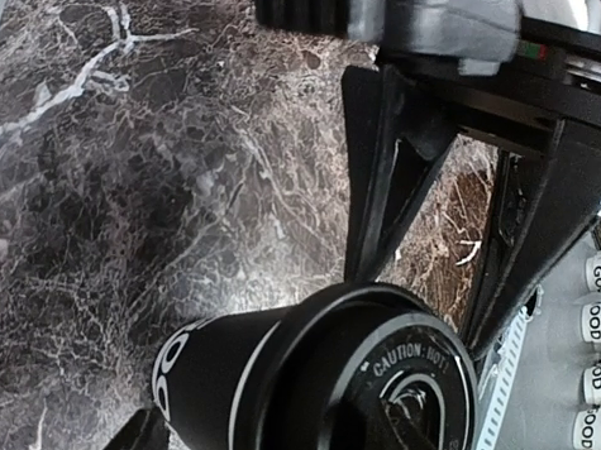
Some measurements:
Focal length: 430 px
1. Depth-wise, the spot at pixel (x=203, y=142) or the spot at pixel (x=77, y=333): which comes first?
The spot at pixel (x=77, y=333)
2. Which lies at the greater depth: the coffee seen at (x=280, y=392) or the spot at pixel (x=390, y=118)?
The spot at pixel (x=390, y=118)
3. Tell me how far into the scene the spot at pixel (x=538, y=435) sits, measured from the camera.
Around 438 mm
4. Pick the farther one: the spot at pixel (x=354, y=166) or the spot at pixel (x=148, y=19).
The spot at pixel (x=148, y=19)
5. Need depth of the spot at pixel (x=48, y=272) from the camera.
Around 165 mm
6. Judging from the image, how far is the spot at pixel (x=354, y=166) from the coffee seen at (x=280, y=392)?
Around 81 mm
